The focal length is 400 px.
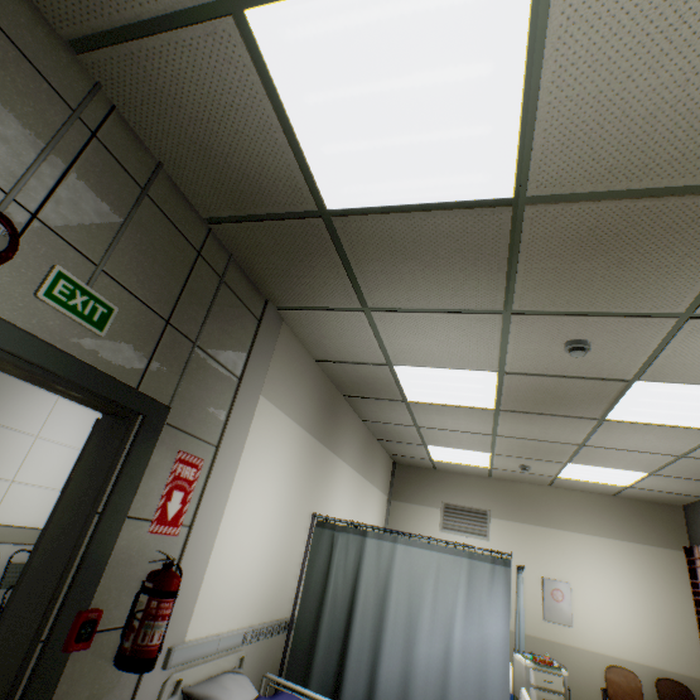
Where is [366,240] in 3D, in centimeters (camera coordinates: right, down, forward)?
(9, -65, 235)

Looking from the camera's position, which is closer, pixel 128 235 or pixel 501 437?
pixel 128 235

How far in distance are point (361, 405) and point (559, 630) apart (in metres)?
4.98

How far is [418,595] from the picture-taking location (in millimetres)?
3572

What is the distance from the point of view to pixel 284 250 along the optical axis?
2.59 m

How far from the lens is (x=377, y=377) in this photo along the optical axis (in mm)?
4274

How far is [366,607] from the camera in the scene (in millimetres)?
3638

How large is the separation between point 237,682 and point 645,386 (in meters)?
3.69

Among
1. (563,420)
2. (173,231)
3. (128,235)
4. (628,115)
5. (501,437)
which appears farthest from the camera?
(501,437)

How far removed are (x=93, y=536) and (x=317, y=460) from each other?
8.73 feet

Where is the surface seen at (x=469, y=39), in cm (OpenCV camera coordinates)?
(41, -106, 132)

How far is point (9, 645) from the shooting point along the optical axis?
5.57 feet

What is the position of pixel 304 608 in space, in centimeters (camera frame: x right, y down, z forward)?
(-41, 233, 377)

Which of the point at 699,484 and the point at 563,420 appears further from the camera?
the point at 699,484

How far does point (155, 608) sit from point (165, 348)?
1.31 m

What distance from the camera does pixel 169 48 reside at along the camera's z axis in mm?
1540

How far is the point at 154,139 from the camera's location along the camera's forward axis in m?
1.96

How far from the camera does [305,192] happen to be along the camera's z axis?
2096mm

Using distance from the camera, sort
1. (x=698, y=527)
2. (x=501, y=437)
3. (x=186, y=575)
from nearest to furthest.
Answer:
(x=186, y=575) → (x=501, y=437) → (x=698, y=527)

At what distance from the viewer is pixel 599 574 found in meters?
6.71

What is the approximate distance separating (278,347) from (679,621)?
7.37 meters

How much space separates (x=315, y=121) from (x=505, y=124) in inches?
31.0

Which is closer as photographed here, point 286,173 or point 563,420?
point 286,173
